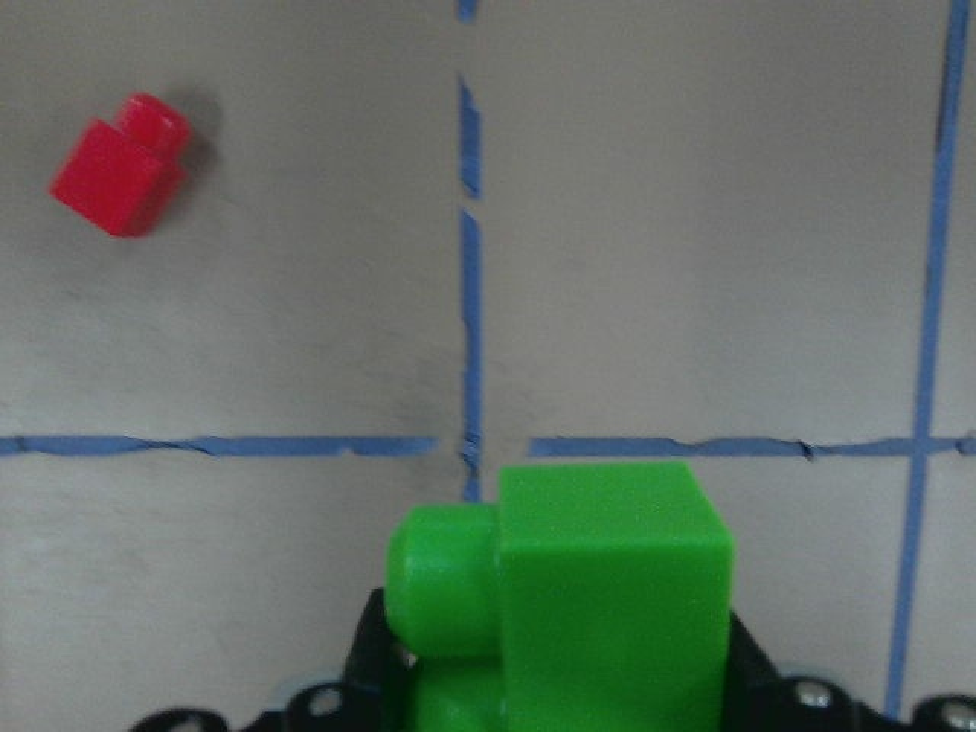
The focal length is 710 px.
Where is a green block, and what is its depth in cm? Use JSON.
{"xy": [565, 606], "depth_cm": 12.1}
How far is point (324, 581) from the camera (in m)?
0.357
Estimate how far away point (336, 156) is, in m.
0.325
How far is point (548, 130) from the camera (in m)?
0.332
